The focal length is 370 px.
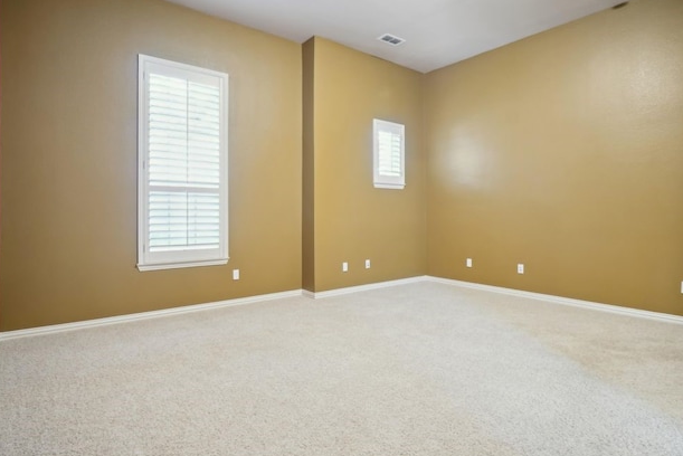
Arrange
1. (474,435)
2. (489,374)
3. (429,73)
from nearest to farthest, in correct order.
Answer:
(474,435) → (489,374) → (429,73)

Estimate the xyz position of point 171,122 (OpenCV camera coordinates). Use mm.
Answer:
(-1678, -1044, 3683)

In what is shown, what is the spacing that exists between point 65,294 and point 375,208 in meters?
3.56

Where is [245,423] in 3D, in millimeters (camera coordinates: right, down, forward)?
(-468, 950, 1816)

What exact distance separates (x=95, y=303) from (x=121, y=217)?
81cm

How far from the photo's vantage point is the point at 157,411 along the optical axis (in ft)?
6.30

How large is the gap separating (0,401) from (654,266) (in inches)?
204

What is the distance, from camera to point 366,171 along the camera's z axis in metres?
5.05

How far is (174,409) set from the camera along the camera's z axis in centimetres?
194

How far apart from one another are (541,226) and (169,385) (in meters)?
4.24

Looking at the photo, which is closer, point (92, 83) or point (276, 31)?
point (92, 83)

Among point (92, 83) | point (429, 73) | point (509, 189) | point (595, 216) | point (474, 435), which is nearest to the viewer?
point (474, 435)

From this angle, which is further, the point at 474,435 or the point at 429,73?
the point at 429,73

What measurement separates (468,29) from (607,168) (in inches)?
86.1

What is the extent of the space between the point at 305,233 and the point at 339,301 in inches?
37.6

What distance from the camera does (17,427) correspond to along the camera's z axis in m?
1.77

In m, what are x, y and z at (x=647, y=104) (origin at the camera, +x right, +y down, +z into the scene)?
(3.02, -1.22, 3.64)

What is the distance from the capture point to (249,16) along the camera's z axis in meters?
3.99

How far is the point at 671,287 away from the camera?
3522mm

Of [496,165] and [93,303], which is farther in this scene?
[496,165]

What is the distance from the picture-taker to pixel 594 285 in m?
4.04

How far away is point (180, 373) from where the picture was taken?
2.39 m

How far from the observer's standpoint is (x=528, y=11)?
3.91 m
